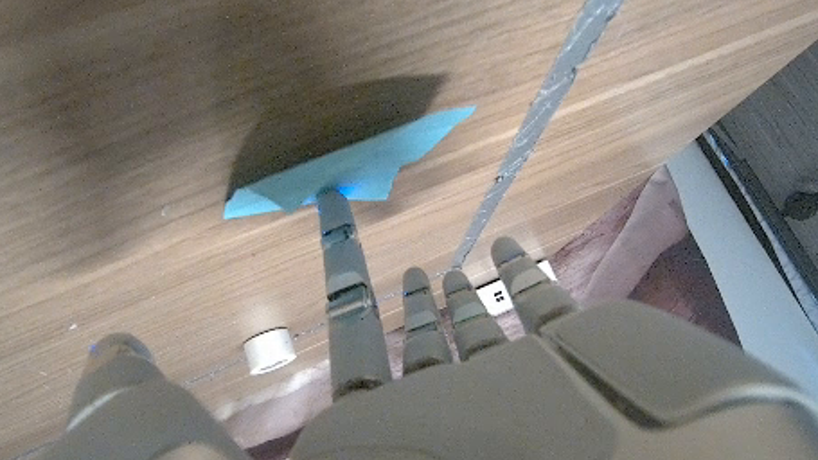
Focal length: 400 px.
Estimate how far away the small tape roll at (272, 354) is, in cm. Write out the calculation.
Real size: about 4.0 cm
Edge pixels: (246, 358), (292, 343)
Size in the image = sqrt((292 - 246)^2 + (358 - 343)^2) = 48 px
Distance from the camera = focal length * real size / size in the image = 400 * 4.0 / 48 = 33.3 cm
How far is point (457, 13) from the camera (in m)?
0.114
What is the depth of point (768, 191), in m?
1.374
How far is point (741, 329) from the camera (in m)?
1.365
